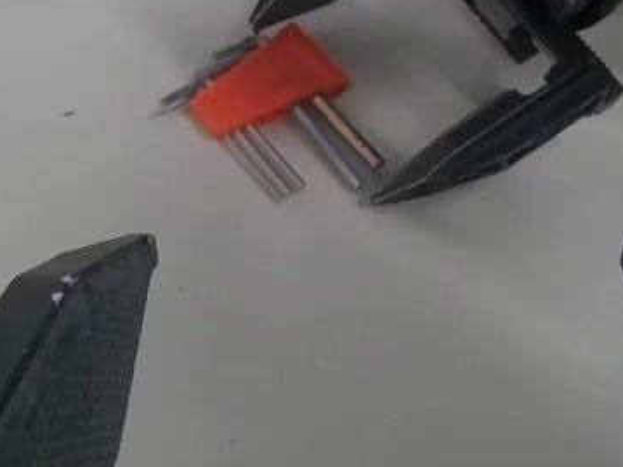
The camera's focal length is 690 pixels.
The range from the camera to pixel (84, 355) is 0.08 meters.
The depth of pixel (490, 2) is 0.21 meters.
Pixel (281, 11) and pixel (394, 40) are 0.05 meters apart.
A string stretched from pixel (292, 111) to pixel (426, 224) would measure 0.06 meters.
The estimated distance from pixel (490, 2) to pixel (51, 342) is 0.19 meters.
